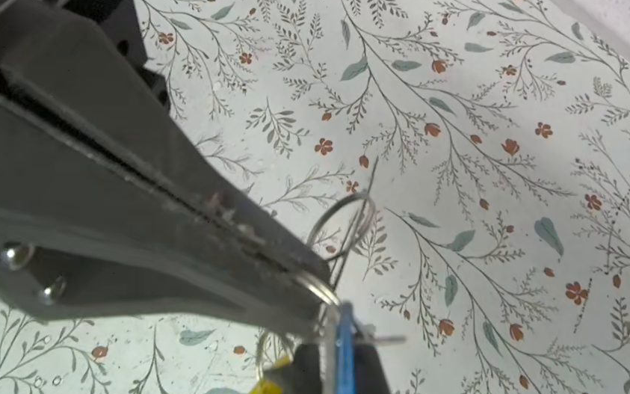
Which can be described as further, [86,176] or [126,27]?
[126,27]

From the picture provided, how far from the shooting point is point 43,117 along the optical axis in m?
0.102

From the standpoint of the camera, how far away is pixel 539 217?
438 mm

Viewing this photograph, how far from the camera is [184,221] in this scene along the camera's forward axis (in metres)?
0.103

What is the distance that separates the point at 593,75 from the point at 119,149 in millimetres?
527

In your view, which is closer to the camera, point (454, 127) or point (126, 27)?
point (126, 27)

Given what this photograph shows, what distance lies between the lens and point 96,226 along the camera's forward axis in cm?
9.7

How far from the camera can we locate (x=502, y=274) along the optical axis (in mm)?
420

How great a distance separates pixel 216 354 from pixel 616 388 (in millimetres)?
291

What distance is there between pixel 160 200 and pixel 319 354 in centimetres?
4.0

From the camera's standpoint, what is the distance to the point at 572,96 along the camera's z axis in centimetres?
48.8

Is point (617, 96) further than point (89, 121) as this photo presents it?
Yes

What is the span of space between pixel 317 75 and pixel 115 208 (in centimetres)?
42.1

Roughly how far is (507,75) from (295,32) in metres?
0.228

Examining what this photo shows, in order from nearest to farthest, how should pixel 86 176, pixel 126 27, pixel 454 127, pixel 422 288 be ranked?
pixel 86 176 → pixel 126 27 → pixel 422 288 → pixel 454 127

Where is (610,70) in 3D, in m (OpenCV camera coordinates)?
(0.312, -0.124, 0.500)

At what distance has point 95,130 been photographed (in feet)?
0.331

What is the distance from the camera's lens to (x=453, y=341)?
0.401m

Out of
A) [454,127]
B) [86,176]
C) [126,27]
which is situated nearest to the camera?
[86,176]

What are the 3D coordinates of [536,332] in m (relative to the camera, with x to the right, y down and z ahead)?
(0.169, 0.092, 0.402)

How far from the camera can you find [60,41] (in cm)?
10.3

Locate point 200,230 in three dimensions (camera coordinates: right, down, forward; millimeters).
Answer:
(-22, 5, 104)

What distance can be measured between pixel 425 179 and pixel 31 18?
0.385 m
